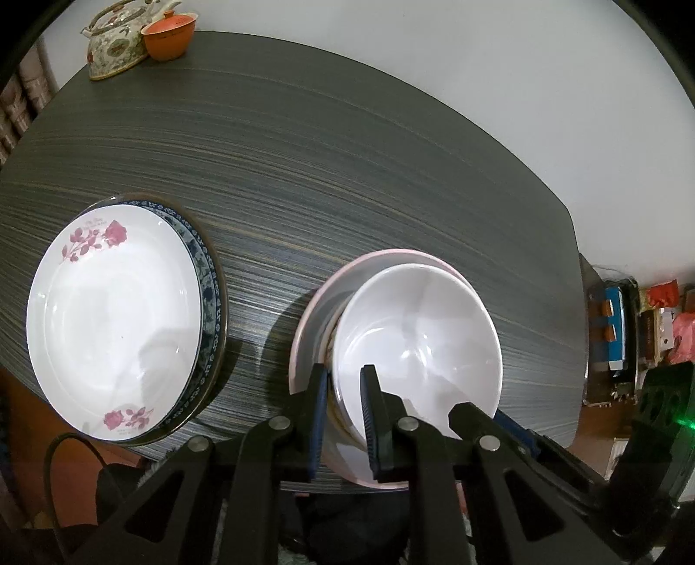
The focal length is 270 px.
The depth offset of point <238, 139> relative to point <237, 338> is 3 centimeters.
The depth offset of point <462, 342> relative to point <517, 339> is -14 centimeters.
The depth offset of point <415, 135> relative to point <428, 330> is 15 centimeters.
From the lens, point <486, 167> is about 35 centimeters away.
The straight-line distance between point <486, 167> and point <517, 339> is 27 centimeters.
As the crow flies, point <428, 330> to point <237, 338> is 14 centimeters.
